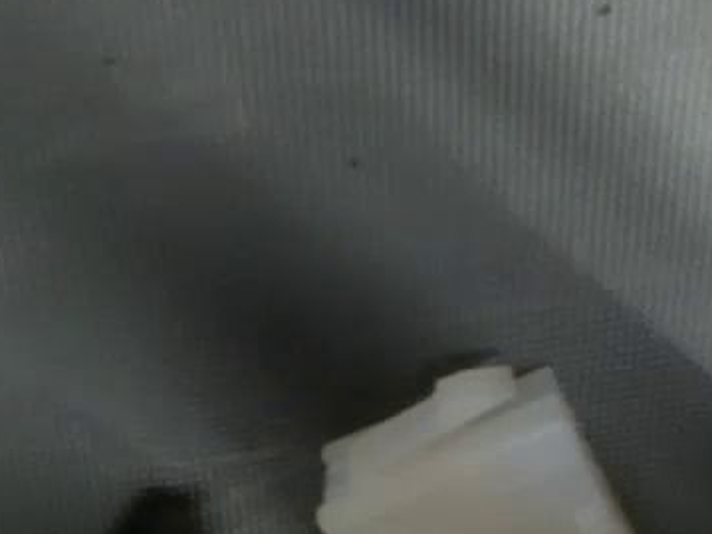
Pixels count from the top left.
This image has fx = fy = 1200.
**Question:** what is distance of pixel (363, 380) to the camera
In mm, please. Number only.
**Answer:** 113

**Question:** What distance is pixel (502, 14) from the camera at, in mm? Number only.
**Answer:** 98

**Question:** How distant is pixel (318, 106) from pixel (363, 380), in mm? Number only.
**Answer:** 27

